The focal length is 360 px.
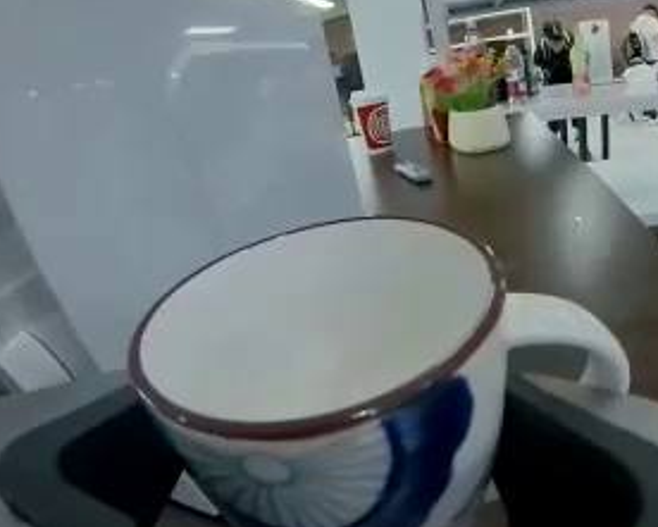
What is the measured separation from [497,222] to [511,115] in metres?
0.616

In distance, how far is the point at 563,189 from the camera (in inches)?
14.98

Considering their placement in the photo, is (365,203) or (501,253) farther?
(365,203)

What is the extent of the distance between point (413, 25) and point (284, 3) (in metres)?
0.851

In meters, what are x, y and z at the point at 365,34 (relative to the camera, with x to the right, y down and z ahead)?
(0.108, -0.672, 0.918)

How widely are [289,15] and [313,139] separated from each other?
96mm

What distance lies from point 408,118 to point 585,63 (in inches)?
23.37

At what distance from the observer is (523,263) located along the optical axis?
28.8 cm

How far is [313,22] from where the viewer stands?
0.257 m

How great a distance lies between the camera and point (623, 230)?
0.280 metres

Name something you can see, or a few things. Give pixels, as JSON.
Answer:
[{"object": "cup", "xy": [323, 406]}]

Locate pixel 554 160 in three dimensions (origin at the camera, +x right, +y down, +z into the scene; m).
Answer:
(0.339, -0.145, 0.467)

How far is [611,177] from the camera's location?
125.1 centimetres

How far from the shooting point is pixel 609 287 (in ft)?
0.755

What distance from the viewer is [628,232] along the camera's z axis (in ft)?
0.900

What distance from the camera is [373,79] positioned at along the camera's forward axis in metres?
0.988
